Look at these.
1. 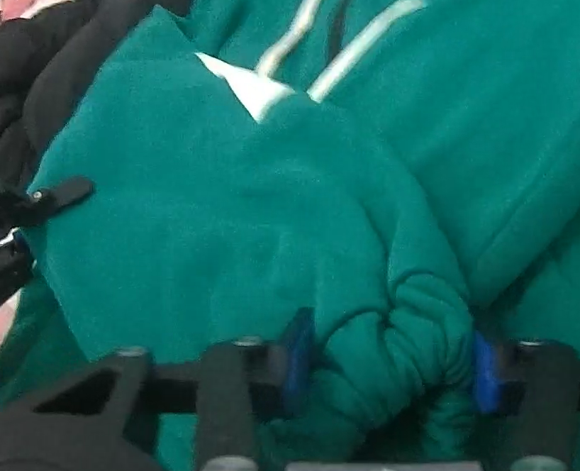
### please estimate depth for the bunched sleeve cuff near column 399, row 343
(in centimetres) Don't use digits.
thirteen centimetres

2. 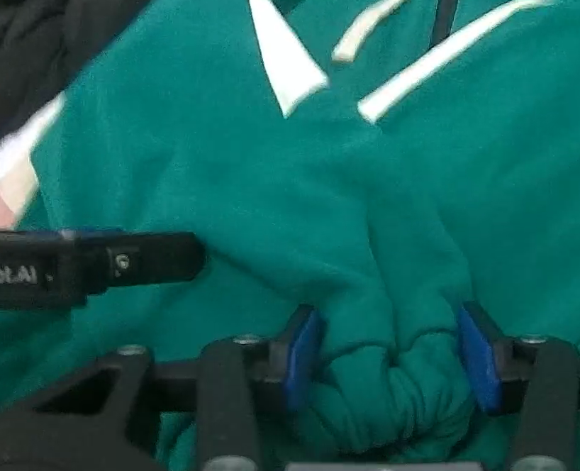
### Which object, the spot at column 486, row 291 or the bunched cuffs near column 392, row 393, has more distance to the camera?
the spot at column 486, row 291

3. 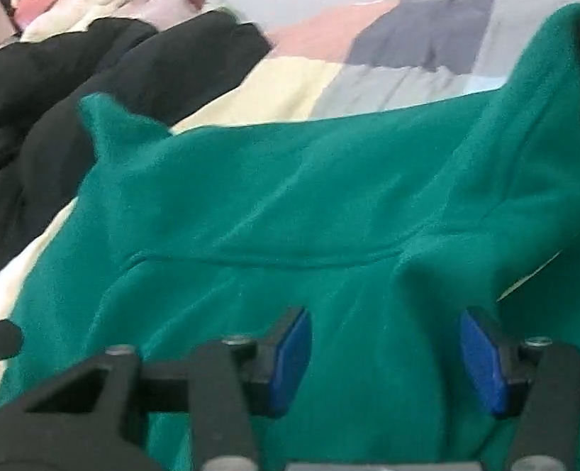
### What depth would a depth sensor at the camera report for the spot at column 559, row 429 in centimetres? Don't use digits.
six centimetres

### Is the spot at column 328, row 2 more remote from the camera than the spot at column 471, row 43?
yes

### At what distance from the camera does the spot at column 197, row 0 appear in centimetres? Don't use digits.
one hundred sixty-two centimetres

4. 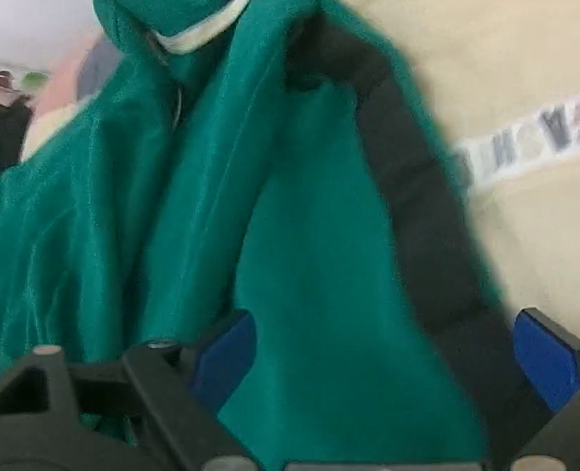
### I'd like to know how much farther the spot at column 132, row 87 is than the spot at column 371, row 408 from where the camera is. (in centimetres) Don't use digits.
sixteen centimetres

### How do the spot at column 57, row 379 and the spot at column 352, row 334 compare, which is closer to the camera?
the spot at column 57, row 379

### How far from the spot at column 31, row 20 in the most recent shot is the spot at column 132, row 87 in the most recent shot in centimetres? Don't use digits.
one hundred fifty-three centimetres

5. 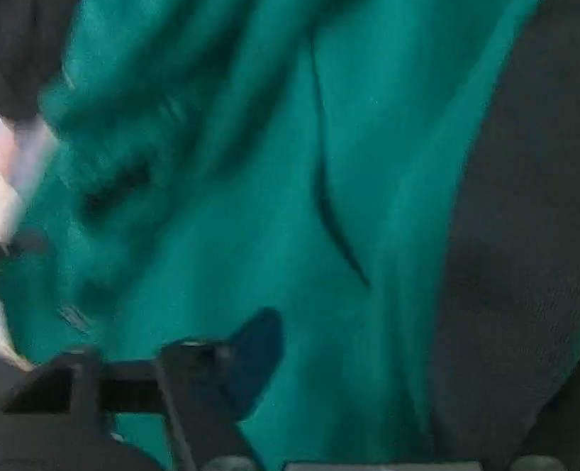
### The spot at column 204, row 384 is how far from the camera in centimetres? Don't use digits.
eight centimetres

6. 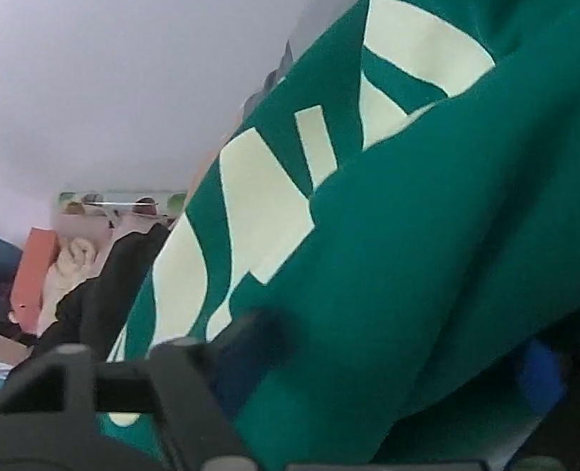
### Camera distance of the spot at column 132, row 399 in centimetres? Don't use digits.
nine centimetres

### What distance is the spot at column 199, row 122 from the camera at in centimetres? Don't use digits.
one hundred sixty-four centimetres

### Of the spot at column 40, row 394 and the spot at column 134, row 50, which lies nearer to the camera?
the spot at column 40, row 394

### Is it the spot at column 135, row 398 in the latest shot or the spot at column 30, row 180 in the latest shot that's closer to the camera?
the spot at column 135, row 398 in the latest shot

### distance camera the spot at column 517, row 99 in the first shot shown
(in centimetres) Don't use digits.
twenty centimetres

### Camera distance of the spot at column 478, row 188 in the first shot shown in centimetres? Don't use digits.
nineteen centimetres

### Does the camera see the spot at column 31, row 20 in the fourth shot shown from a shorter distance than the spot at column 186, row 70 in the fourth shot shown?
no

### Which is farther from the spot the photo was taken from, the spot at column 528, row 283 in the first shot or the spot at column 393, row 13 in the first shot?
the spot at column 393, row 13 in the first shot

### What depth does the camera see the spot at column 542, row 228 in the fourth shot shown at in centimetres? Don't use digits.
eighteen centimetres

